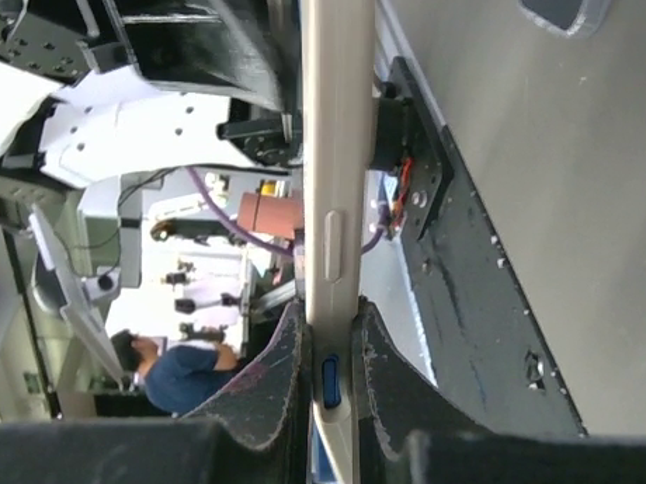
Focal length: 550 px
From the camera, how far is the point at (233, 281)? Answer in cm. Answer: 348.0
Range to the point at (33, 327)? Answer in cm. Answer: 443.2
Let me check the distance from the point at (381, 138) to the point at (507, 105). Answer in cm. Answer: 14.5
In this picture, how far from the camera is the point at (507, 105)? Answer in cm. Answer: 31.6
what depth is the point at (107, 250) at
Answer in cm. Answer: 88.9
